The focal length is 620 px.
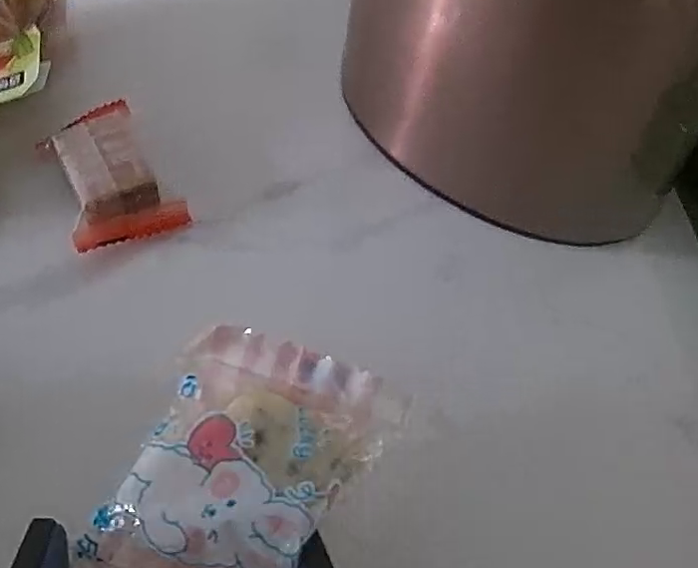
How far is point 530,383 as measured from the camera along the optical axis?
0.578ft

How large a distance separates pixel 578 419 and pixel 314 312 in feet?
0.280

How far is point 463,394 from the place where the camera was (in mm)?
170

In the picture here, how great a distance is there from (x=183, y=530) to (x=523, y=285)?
0.136 meters

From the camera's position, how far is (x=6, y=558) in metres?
0.121

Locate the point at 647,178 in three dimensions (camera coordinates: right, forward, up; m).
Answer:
(0.107, 0.196, 0.039)

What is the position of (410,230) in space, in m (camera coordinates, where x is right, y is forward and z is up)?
(0.020, 0.202, 0.018)

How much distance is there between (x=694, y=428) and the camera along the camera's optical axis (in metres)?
0.179

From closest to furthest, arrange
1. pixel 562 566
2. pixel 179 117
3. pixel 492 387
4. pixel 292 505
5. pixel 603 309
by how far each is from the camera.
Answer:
1. pixel 292 505
2. pixel 562 566
3. pixel 492 387
4. pixel 603 309
5. pixel 179 117

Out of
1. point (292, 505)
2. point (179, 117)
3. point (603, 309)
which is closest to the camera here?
point (292, 505)

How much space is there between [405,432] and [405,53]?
117mm

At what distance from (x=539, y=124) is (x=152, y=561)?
6.21 inches

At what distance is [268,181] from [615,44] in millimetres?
121

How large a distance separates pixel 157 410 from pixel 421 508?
0.073m

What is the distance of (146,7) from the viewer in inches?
10.50

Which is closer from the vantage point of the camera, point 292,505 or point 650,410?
point 292,505

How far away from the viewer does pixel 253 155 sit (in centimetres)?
21.1

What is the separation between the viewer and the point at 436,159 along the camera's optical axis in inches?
8.02

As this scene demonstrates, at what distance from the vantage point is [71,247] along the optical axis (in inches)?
6.98

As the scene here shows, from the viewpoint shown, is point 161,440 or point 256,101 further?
point 256,101

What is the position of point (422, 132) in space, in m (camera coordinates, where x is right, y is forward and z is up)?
(0.026, 0.201, 0.050)

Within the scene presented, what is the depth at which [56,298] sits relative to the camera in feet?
0.542
